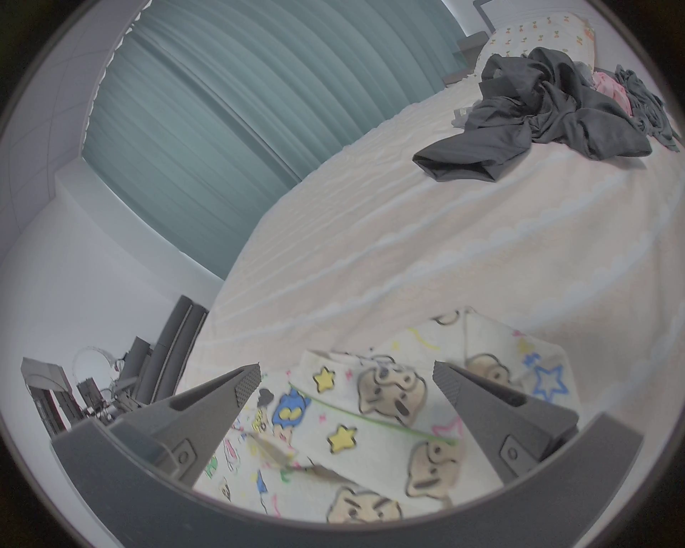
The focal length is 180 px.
Query: Find out if the point at (307, 422) is farther than 30 cm from the camera
Result: No
Query: Checking: how far is the point at (347, 415) from the point at (324, 408)?
Result: 2 cm
Query: Work out how far the point at (347, 415) is from the camera's viewpoint.
Result: 11 cm
Query: Assess if the point at (430, 153) is at a larger distance from the camera than the point at (324, 408).
Result: Yes
Query: If you measured from the camera, how much farther would the point at (272, 160) be than the point at (452, 176)?
Result: 100 cm
Query: Quick check: how far is the point at (430, 153) from the point at (307, 422)?
Result: 35 cm
Query: How far back from the lens is the point at (264, 240)?
Result: 71 cm
Query: Please estimate how far the point at (452, 176) lies from the point at (272, 160).
Result: 142 cm
